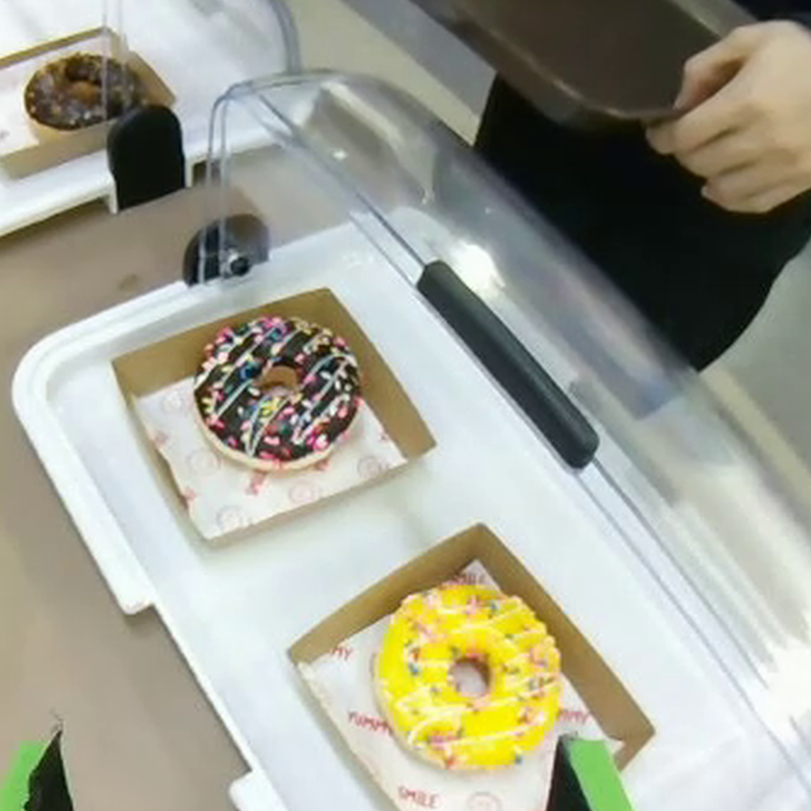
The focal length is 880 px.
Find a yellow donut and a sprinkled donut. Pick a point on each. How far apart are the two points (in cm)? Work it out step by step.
Yellow donut: pixel (455, 625), depth ≈ 41.9 cm
Sprinkled donut: pixel (278, 382), depth ≈ 48.1 cm
Gap across the image ≈ 15.3 cm
Depth gap = 48.1 − 41.9 = 6.2 cm
Straight-line distance = √(gap across the image² + depth gap²) = √(15.3² + 6.2²) = 16.5 cm
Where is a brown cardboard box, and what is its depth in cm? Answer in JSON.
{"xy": [600, 690], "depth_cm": 42.1}
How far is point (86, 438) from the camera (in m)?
0.48
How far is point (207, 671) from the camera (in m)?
0.43
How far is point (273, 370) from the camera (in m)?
0.48
